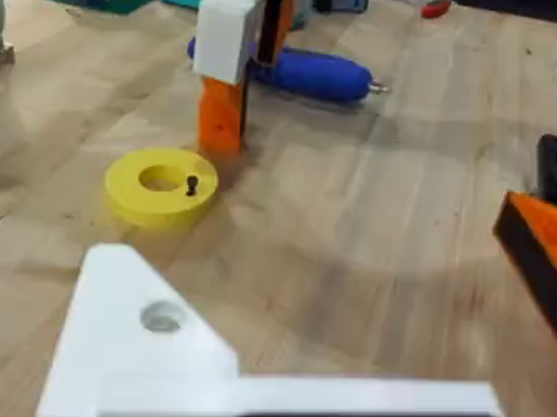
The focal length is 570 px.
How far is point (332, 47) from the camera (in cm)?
72.9
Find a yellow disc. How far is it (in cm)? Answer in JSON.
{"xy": [162, 181], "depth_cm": 46.9}
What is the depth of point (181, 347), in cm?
12.1
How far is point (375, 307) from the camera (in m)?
0.38
